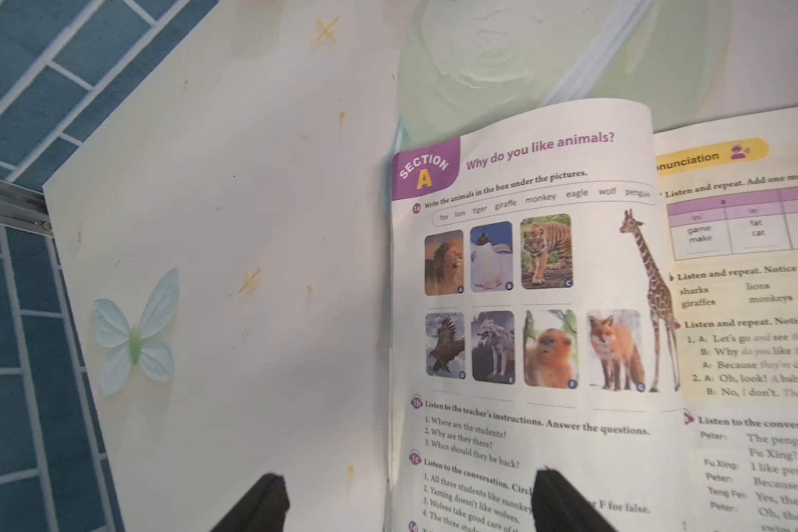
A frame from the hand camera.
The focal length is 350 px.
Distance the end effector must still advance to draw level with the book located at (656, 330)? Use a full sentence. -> Counting only the direction the gripper points, the book located at (656, 330) is ahead of the jaw tips by 69 millimeters.
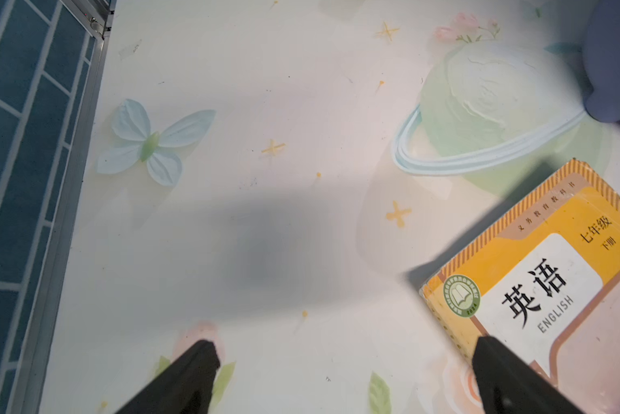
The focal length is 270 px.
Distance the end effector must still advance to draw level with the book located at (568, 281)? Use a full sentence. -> Counting only the direction the gripper points, the book located at (568, 281) is ahead of the jaw tips by 99 millimeters.
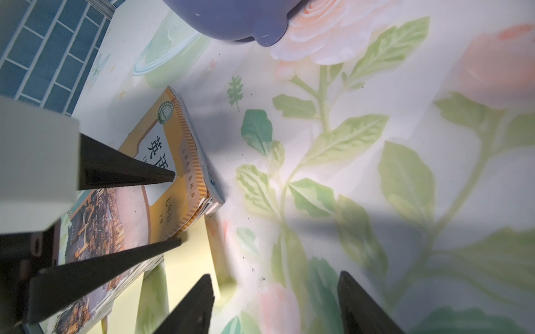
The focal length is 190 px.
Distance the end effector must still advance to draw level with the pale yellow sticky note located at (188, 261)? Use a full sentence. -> Counting only the direction the gripper points, the pale yellow sticky note located at (188, 261) is ahead of the jaw tips by 52 millimeters.
